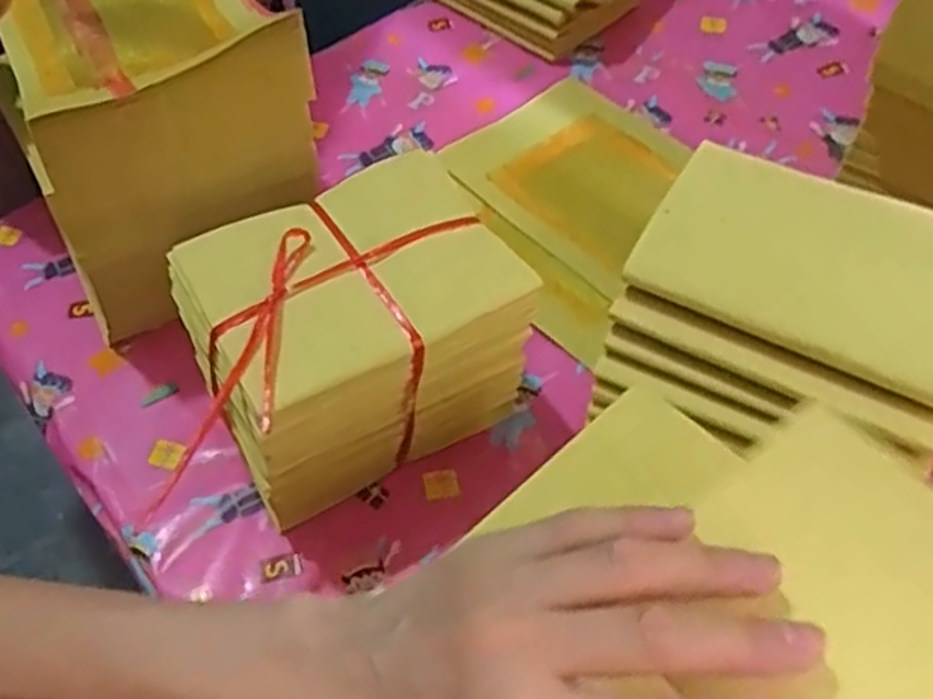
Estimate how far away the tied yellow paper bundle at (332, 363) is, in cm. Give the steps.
Edge pixels: (230, 428), (540, 278)
Physical size ≈ 20.0 cm
Apparent size = √((540 - 230)² + (428 - 278)²) = 344 px
Focal length ≈ 880 px
Distance = focal length · physical size / apparent size = 880 · 20.0 / 344 = 51.2 cm
